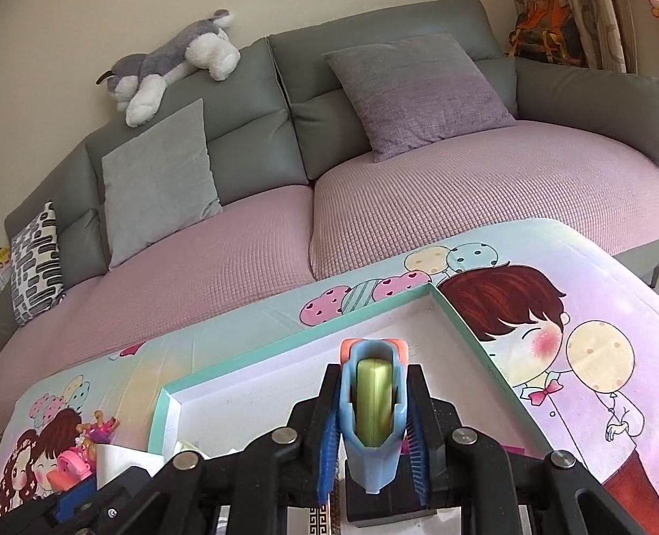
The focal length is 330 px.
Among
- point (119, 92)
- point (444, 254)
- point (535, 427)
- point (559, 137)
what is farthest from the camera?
point (119, 92)

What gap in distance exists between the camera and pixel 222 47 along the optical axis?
32.37 inches

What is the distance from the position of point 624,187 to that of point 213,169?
1012 mm

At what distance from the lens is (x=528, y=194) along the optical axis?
0.432 meters

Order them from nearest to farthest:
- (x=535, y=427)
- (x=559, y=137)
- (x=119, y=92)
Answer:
(x=535, y=427), (x=559, y=137), (x=119, y=92)

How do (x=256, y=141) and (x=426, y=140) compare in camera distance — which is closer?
(x=426, y=140)

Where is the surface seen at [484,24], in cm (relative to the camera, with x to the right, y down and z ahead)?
(51.5, -89.3, 83.9)

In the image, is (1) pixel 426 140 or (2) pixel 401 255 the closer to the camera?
(2) pixel 401 255

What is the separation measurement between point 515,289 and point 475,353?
0.095m

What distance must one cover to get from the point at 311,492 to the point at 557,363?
216 millimetres

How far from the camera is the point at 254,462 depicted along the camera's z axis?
0.067m

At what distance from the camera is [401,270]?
0.360 metres

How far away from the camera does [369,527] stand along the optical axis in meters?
0.155

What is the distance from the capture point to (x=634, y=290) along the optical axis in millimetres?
207

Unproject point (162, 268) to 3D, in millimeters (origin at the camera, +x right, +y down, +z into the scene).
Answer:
(-361, -3, 645)

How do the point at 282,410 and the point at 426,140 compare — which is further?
the point at 426,140

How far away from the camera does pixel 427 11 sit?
82.0 cm

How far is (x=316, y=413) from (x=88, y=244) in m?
1.269

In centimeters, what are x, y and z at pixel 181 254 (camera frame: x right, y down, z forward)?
(-32.4, -3.1, 66.7)

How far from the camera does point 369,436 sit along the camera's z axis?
3.70 inches

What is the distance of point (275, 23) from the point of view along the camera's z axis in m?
0.927

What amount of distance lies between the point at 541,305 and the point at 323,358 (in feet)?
0.661

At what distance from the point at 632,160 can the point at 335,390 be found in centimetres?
73.6
